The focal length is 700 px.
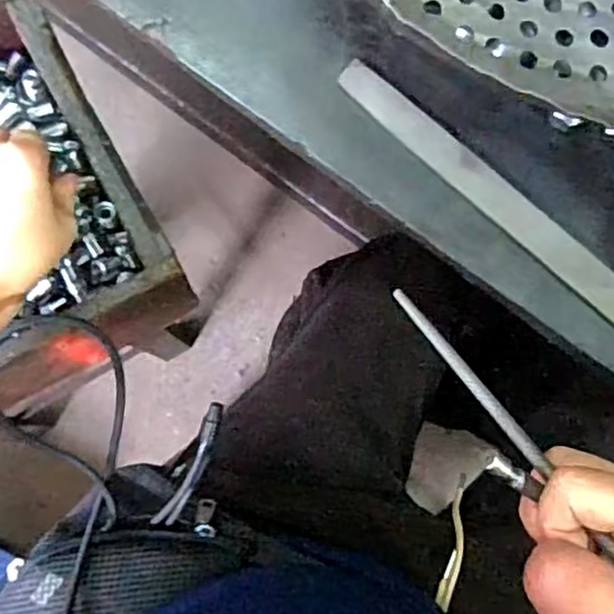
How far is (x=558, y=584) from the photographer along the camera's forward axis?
9.34 inches

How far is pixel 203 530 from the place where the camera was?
453mm

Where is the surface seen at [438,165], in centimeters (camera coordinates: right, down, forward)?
(8.2, -8.6, 42.9)

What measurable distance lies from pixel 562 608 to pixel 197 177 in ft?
2.985

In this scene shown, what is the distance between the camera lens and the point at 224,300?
1.015 meters

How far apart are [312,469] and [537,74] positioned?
305mm

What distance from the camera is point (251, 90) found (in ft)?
1.426

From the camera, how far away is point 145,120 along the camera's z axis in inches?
41.89

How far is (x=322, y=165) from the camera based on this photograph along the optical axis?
1.419 feet

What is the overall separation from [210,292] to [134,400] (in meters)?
0.185

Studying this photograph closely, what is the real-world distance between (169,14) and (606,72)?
263mm

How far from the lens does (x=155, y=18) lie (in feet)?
1.451

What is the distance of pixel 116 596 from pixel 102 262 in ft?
0.743

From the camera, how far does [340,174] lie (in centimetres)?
43.2

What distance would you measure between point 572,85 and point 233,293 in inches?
27.11

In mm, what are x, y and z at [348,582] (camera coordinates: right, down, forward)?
(29, 186, 461)

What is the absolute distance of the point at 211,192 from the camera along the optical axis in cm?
104.5

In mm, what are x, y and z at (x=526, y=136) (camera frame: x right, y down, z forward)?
(137, -105, 430)
